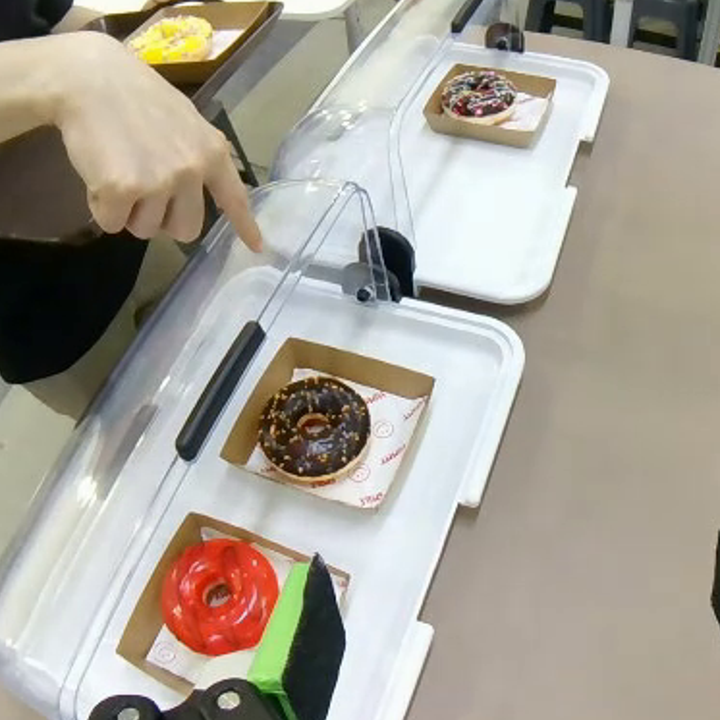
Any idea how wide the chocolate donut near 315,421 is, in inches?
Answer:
about 4 in
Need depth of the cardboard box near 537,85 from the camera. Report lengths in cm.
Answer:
about 87 cm
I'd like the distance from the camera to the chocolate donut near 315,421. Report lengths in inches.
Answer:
about 22 in
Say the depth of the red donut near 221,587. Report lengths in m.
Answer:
about 0.48 m
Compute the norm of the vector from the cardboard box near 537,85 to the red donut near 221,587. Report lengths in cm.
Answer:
about 71 cm
